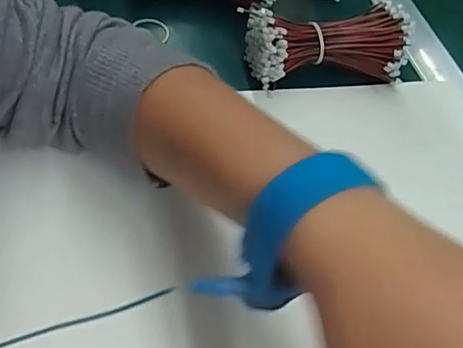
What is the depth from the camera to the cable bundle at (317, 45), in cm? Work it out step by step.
Edges: (244, 49), (408, 42)
True span across the view ≈ 12.9 cm
Span in pixels = sqrt((408 - 244)^2 + (49 - 42)^2) = 164 px
Focal length ≈ 480 px
Distance = focal length * true span / span in pixels = 480 * 12.9 / 164 = 37.8 cm
